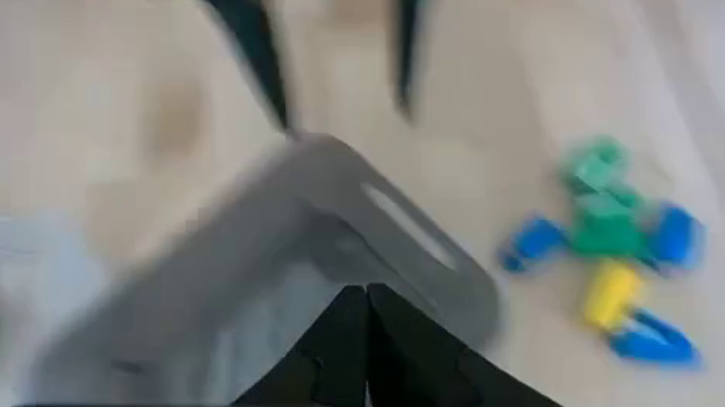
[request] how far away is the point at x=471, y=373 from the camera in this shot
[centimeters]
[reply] 6.8 centimeters or so.
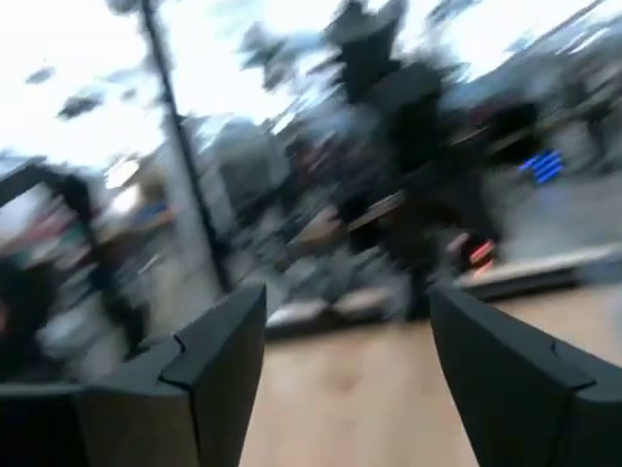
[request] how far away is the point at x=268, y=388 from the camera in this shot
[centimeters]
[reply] 64.9 centimeters or so.
